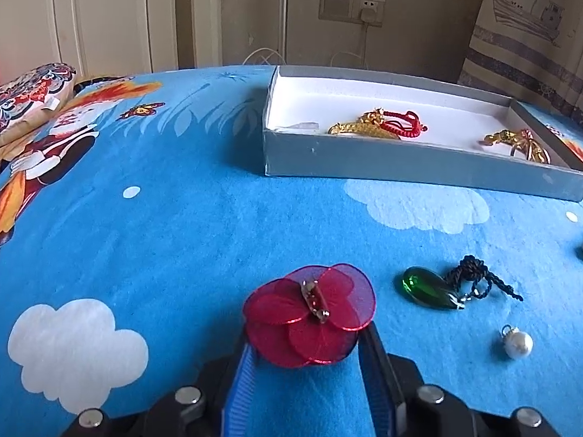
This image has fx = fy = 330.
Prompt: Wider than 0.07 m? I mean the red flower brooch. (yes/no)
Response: no

